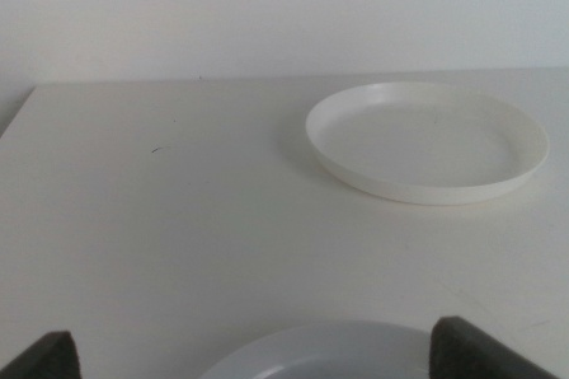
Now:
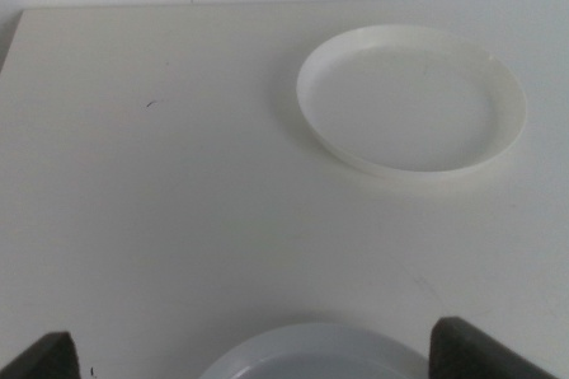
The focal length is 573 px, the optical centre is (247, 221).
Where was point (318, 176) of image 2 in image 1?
[332, 202]
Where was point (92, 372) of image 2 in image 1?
out of view
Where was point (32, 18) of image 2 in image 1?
[43, 91]
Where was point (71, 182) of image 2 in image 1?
[65, 212]
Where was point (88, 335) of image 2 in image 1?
hidden
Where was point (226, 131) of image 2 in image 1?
[233, 168]
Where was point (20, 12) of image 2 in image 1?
[33, 88]
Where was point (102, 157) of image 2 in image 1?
[100, 190]
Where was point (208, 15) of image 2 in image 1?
[216, 86]
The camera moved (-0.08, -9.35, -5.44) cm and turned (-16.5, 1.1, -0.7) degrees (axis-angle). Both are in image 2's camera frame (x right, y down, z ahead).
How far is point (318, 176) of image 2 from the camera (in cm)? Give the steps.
Same point in image 1: (332, 202)
Lens distortion: small
With the camera's turn undone = (332, 202) rotated by (16.5, -1.1, 0.7) degrees = (326, 32)
Disparity in y = 32 − 176 = -144 px
Pixels from centre = 32 − 221 = -189 px
Depth = (focal length × move down − pixels from centre × move ahead) ÷ disparity = (573 × (-9.35) − (-189) × (-5.44)) ÷ (-144) = (-5357.55 − 1028.16) ÷ (-144) = -6385.71 ÷ (-144) = 44.3 cm
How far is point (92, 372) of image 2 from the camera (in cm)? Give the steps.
Same point in image 1: out of view, so can't triangulate
Depth ≈ 34.7 cm
